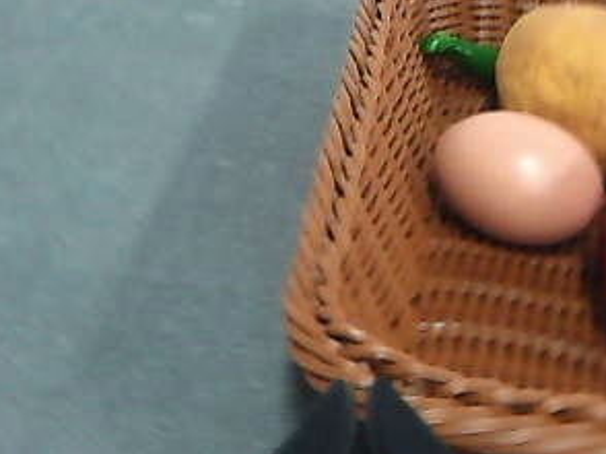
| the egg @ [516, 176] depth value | 30 cm |
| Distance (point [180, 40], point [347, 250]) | 25 cm |
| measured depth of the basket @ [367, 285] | 26 cm |
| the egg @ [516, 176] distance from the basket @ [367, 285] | 8 cm |
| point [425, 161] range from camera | 35 cm |
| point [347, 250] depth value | 24 cm |
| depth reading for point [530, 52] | 34 cm |
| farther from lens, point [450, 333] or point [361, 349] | Point [450, 333] |
